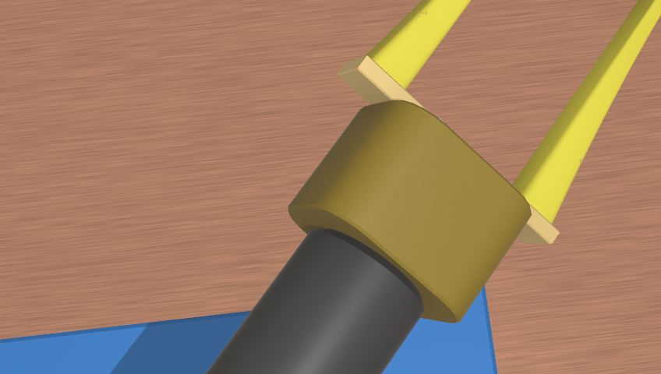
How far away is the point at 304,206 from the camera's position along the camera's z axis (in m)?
0.368

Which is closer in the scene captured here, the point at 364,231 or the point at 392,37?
the point at 364,231

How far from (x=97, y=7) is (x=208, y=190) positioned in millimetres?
281

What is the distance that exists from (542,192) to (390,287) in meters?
0.073

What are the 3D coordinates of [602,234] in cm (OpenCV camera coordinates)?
(33.0, 5.7, 139.3)

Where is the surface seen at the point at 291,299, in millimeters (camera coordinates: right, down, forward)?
(-12, 35, 354)

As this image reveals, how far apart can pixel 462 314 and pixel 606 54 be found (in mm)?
118

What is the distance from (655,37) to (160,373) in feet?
3.589

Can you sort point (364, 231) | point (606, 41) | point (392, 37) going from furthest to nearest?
point (606, 41)
point (392, 37)
point (364, 231)

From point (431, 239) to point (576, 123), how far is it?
3.14 inches

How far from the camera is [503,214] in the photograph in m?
0.368

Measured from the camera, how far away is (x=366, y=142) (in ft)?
1.190

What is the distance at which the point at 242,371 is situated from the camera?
0.347 meters

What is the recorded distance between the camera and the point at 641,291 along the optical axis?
54.21 inches

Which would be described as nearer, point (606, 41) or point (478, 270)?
point (478, 270)

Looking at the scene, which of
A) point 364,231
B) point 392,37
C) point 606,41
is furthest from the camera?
point 606,41

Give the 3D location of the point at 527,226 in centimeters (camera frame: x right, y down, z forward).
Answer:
(6.7, 1.3, 39.3)

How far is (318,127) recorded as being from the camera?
1.425 m

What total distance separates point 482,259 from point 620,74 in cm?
9.5

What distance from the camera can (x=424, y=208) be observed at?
0.357 meters

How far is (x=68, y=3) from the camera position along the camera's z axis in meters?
1.464

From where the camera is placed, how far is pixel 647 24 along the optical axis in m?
0.415

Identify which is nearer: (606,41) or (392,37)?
(392,37)
